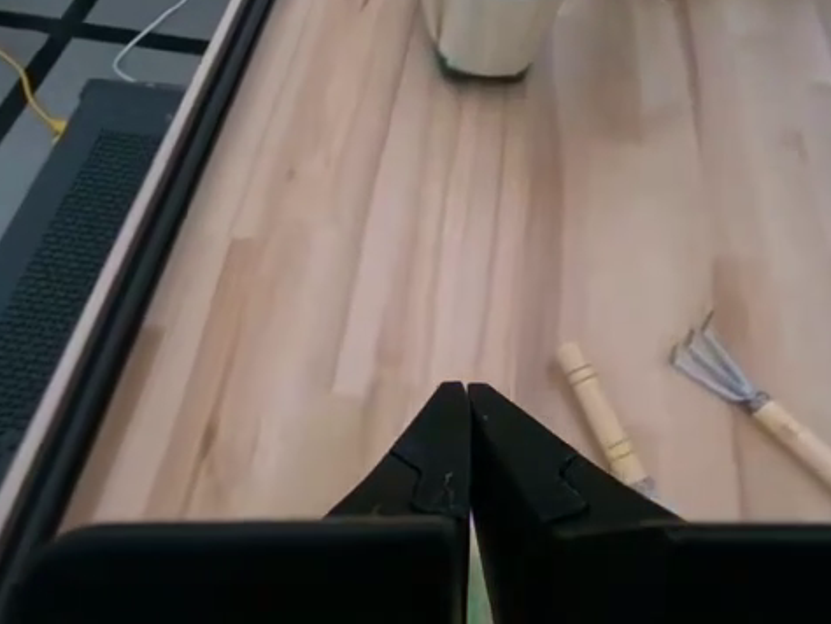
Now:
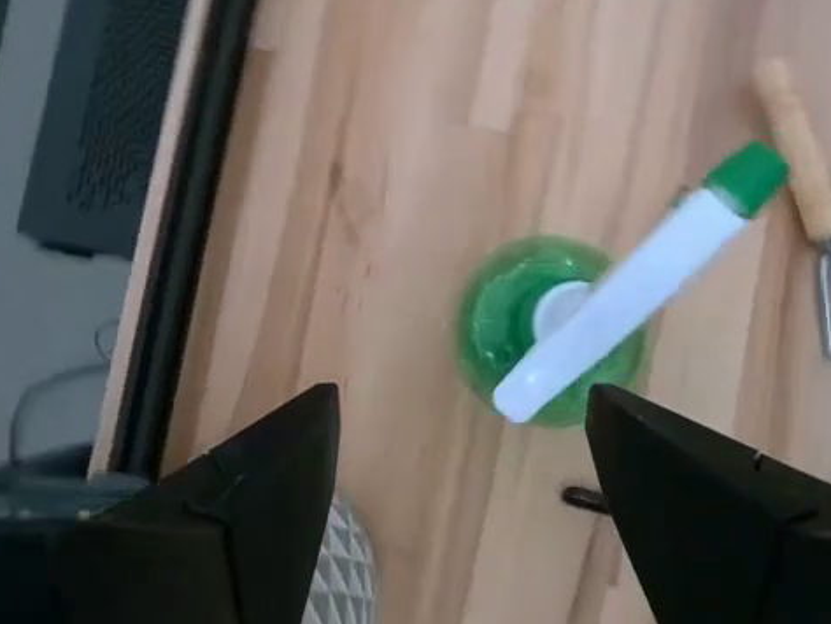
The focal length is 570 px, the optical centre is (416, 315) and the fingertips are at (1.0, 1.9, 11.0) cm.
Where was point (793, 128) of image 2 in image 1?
[590, 395]
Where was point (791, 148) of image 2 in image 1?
[592, 410]
